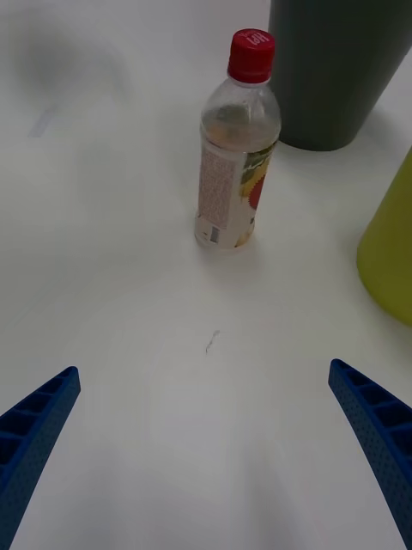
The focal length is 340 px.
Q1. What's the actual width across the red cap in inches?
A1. 1.1 inches

